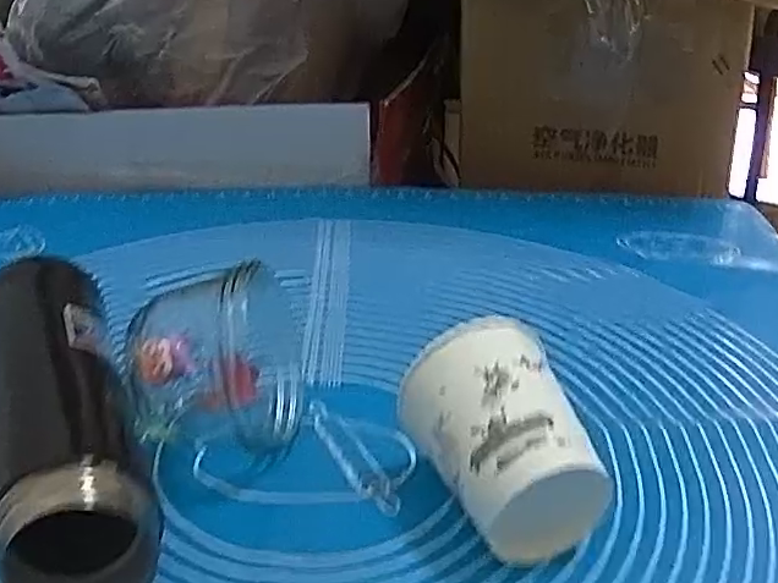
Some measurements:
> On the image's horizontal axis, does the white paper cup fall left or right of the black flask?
Right.
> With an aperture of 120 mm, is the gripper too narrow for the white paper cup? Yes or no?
No.
